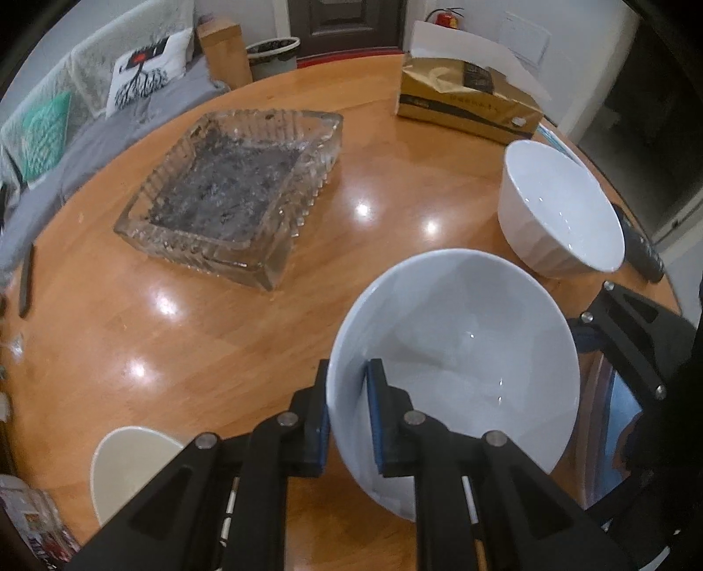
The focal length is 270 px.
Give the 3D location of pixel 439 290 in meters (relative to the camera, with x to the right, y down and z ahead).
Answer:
(0.047, -0.004, 0.136)

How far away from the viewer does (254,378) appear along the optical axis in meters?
0.16

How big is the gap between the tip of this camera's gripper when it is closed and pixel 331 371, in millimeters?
33

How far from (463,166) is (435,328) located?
0.18 m

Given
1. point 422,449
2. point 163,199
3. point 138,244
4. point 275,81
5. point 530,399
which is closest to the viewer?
point 422,449

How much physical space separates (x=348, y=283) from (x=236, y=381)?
10.0 cm

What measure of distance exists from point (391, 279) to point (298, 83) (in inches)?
14.26

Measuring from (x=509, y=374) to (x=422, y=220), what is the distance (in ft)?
0.43

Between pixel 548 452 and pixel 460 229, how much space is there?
173 millimetres

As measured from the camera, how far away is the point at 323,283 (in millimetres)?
183

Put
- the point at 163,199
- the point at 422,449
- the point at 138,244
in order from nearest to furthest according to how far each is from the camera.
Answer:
the point at 422,449, the point at 138,244, the point at 163,199

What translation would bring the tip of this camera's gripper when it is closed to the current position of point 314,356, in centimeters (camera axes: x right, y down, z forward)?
(-2.2, 0.2, 3.5)

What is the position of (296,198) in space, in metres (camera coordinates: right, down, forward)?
(-0.035, -0.064, 0.163)

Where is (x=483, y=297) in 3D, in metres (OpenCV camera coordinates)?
(0.073, 0.000, 0.135)

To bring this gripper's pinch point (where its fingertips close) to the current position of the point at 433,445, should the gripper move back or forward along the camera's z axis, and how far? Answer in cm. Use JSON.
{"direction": "back", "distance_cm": 6.2}

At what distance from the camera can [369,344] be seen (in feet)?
0.43

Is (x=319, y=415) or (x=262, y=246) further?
(x=262, y=246)

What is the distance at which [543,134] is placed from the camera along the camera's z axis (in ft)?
0.88

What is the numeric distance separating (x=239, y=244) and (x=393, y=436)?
125mm

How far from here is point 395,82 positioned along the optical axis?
298 millimetres

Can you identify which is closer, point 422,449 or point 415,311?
point 422,449

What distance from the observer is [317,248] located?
7.60 inches

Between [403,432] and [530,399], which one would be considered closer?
[403,432]

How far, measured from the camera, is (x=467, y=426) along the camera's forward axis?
0.14m

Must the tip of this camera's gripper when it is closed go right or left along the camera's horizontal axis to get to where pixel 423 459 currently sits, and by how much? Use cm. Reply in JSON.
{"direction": "right", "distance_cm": 2.1}

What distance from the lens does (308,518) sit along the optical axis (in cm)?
12.6

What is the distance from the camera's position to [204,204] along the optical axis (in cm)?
20.1
